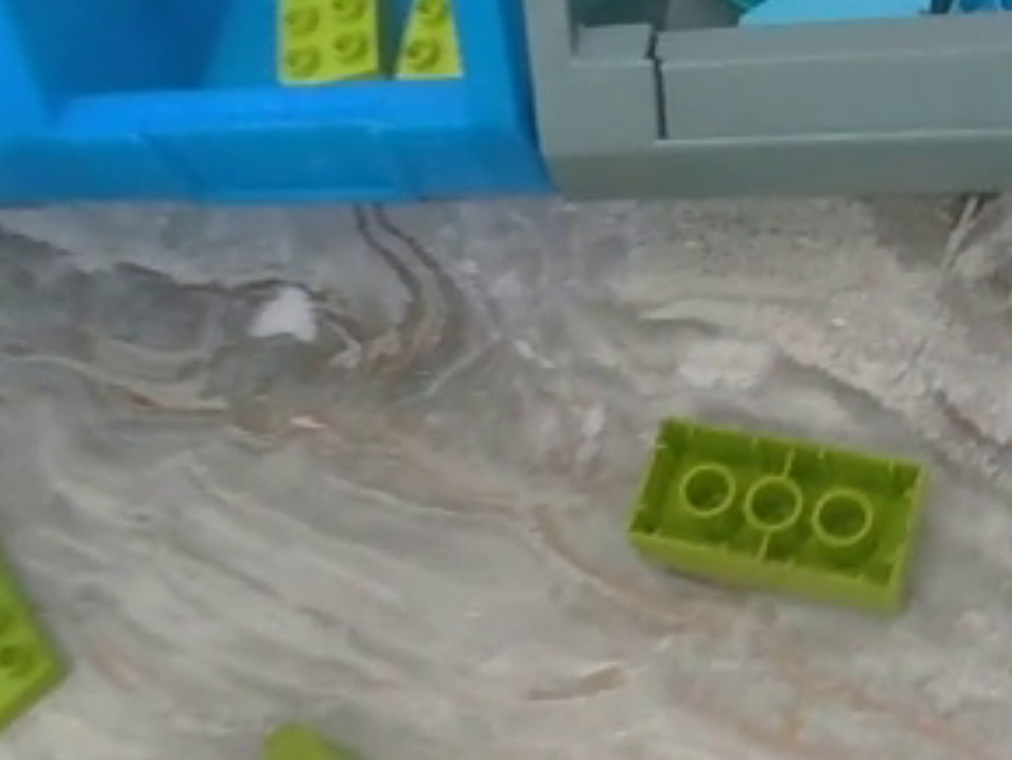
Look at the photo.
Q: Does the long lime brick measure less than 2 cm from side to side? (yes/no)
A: No.
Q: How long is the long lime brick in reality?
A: Around 6.4 cm.
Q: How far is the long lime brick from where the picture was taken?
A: Around 32.4 cm.
